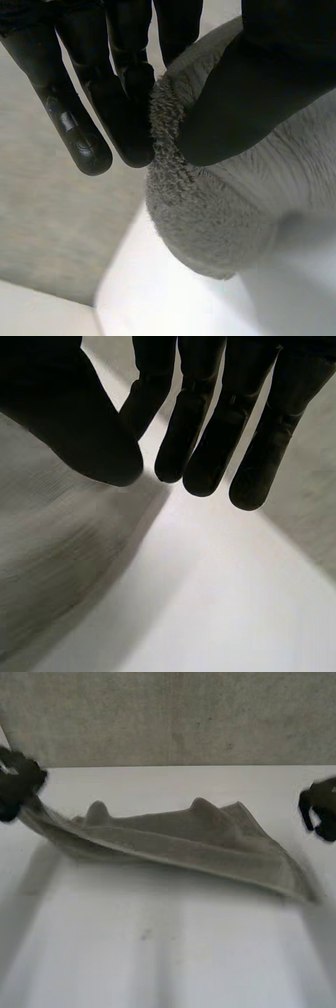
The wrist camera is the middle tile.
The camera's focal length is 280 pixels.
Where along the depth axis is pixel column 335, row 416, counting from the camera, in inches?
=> Its depth is about 21.8 inches.
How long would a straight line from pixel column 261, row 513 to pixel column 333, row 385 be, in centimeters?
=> Around 29.5 centimeters.
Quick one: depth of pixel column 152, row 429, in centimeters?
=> That's 65.1 centimeters.
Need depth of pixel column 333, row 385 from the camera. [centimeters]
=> That's 54.0 centimeters.
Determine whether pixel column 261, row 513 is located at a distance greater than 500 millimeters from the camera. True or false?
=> true
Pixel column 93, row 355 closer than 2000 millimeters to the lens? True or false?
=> true
